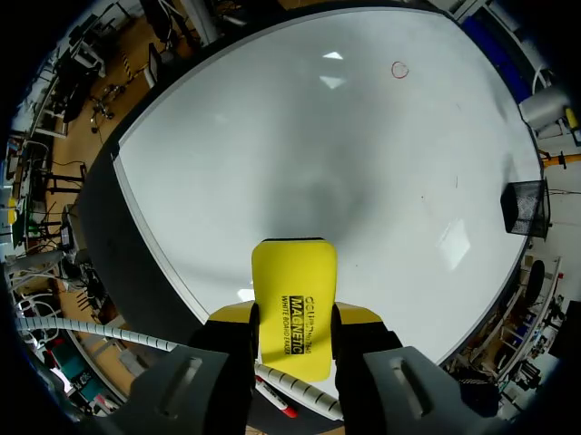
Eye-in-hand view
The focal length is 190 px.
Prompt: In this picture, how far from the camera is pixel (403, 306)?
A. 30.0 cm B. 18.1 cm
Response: B

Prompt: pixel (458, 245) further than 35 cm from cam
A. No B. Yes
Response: A

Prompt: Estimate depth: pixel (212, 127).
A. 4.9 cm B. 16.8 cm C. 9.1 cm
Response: B

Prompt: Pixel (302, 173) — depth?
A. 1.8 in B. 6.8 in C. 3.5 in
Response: B

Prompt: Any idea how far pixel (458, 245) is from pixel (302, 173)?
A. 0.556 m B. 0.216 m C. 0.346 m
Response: B

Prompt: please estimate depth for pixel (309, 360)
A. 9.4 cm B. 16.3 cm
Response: A

